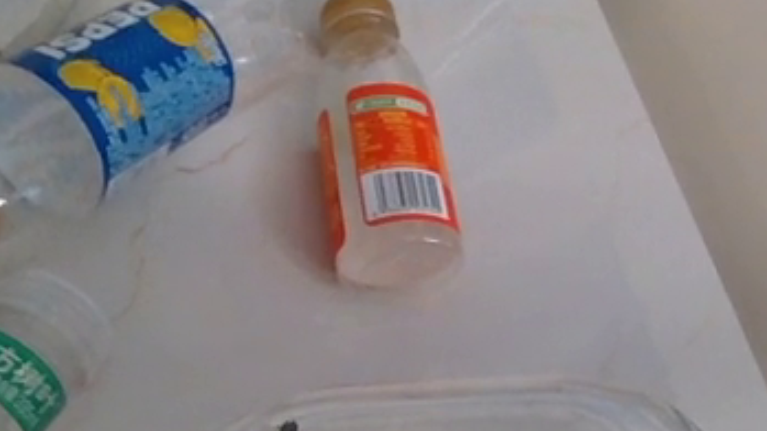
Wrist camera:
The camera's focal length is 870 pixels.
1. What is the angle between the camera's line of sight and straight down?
48 degrees.
